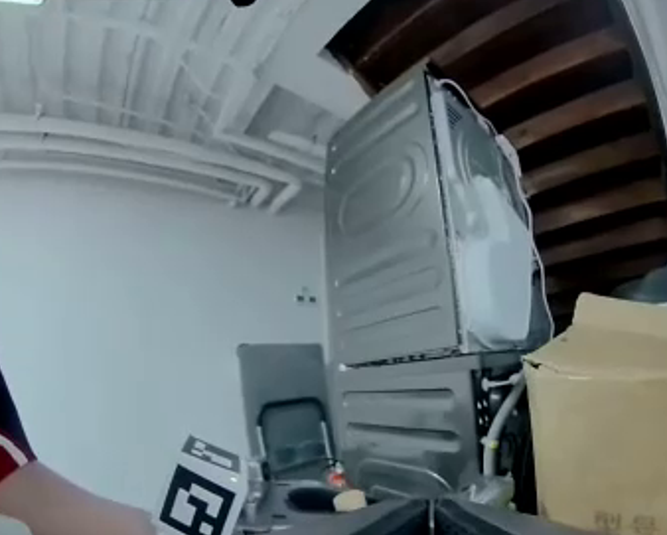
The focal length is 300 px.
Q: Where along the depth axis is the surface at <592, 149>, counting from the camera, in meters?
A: The surface at <592, 149> sits about 1.162 m away.
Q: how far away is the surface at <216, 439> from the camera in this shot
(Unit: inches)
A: 71.4 in or so.
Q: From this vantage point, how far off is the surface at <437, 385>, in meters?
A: The camera is 0.568 m from the surface at <437, 385>.
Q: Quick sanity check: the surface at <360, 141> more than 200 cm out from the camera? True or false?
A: False.
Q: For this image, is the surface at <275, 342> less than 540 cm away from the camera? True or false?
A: True.
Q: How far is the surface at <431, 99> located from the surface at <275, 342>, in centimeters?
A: Just about 192.8 cm.
